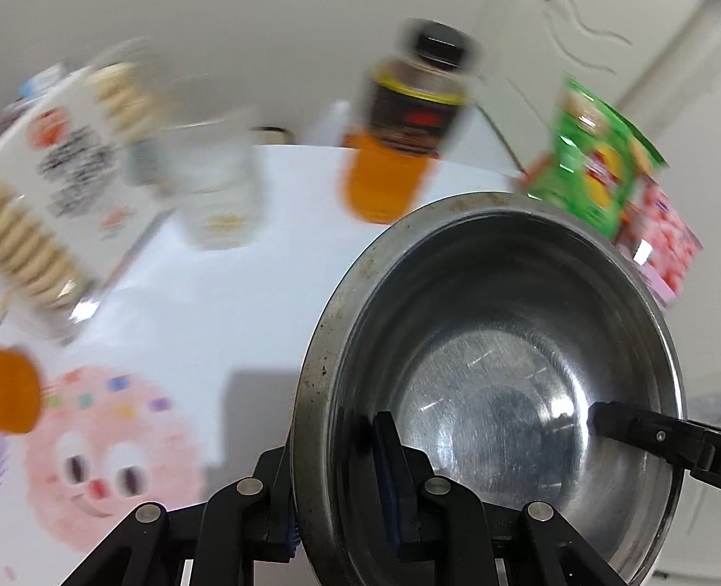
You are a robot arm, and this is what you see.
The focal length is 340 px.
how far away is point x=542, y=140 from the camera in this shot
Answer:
1.334 m or so.
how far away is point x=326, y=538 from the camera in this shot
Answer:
0.065 m or so.
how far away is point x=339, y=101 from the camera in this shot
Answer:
0.749 m or so.
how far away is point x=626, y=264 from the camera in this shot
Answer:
0.123 m or so.
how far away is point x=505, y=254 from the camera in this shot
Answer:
0.132 m or so.
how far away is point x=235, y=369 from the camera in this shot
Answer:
0.217 m or so.
